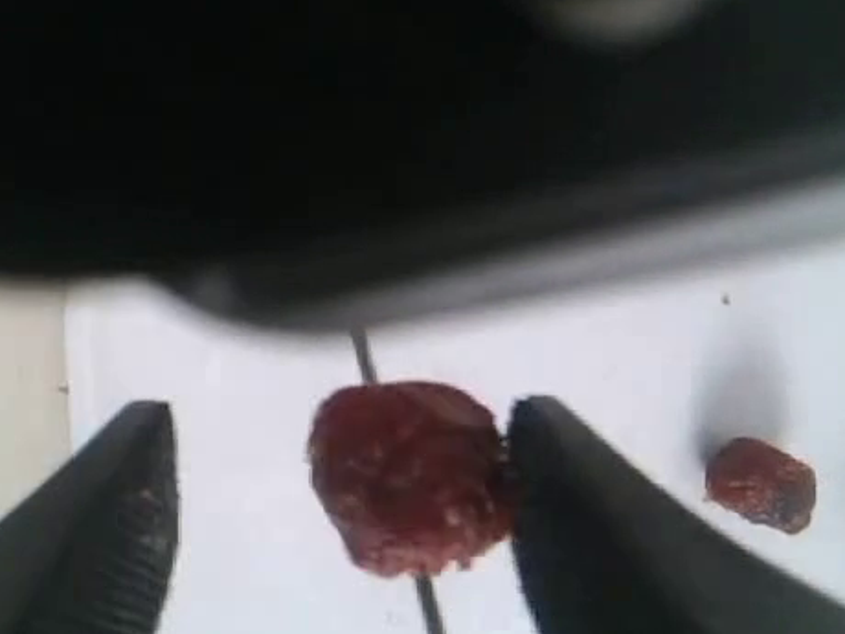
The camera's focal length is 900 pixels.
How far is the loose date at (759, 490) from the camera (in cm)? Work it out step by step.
True span ≈ 2.1 cm
Opposite edges: (746, 518), (780, 449)
Apparent span = sqrt((780 - 746)^2 + (518 - 449)^2) = 77 px
Distance = focal length * true span / apparent span = 900 * 2.1 / 77 = 24.5 cm
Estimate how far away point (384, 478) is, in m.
0.124
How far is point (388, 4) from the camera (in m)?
0.243
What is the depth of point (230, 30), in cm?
24.0
